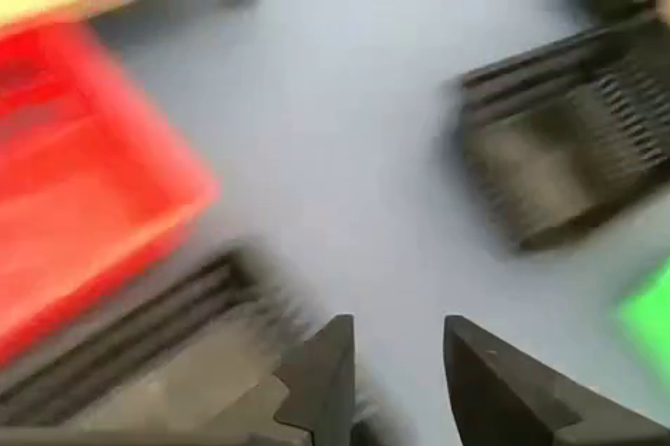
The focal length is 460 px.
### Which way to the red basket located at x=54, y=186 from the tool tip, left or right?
Left

